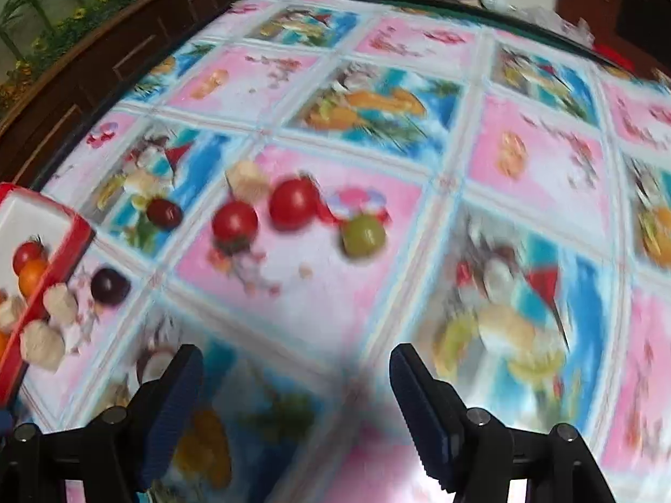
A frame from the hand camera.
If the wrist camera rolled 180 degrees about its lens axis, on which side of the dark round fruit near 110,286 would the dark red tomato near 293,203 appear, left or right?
left
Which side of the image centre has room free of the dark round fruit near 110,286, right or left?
right
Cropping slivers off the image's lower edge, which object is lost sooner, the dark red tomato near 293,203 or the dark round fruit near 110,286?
the dark round fruit
